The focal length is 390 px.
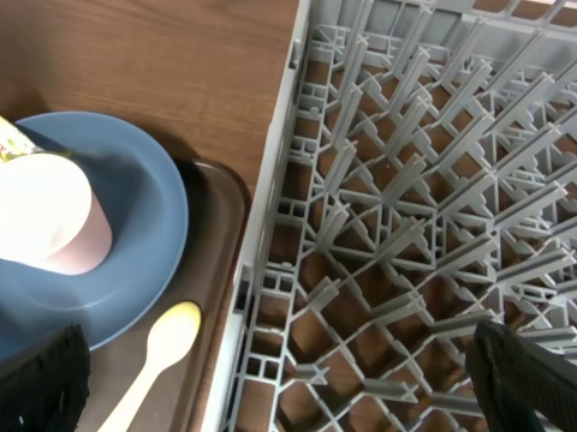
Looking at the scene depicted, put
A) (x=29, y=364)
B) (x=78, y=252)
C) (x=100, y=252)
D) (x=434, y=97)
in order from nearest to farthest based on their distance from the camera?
(x=29, y=364), (x=78, y=252), (x=100, y=252), (x=434, y=97)

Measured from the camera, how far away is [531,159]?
1.251ft

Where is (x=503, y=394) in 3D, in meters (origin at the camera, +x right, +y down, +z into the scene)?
(0.043, 0.036, 0.080)

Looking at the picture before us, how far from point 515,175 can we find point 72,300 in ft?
1.35

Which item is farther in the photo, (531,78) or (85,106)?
(531,78)

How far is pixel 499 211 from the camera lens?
37.2cm

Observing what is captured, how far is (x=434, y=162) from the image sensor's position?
1.259 feet

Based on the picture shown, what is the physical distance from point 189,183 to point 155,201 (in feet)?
0.12

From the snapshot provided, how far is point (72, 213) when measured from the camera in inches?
9.63

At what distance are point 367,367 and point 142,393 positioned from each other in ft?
0.57

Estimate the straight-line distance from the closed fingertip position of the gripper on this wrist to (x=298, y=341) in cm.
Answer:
23.1

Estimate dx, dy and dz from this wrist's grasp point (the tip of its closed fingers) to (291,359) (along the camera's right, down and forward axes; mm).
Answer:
(6, 76, 205)

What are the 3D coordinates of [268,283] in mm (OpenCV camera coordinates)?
(-17, 56, 322)

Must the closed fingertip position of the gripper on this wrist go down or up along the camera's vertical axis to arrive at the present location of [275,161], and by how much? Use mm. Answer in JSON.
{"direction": "up", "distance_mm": 73}

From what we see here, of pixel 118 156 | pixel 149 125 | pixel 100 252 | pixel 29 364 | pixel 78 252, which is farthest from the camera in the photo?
pixel 149 125

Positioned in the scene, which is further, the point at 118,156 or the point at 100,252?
the point at 118,156

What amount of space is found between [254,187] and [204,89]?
125mm

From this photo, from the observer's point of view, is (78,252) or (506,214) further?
(506,214)

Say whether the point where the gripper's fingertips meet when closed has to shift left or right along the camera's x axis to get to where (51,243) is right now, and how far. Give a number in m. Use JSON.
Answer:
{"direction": "left", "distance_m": 0.143}

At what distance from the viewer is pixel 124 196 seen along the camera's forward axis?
13.44 inches

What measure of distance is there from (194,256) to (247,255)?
0.11m

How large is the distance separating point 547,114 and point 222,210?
0.36 meters

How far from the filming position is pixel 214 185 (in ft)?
1.17

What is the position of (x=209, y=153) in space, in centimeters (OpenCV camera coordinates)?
(-7.6, -6.1, 37.4)

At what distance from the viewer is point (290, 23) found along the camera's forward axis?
1.476 feet

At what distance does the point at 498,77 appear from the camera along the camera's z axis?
41.3cm

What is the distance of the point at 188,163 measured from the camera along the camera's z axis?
35.9cm
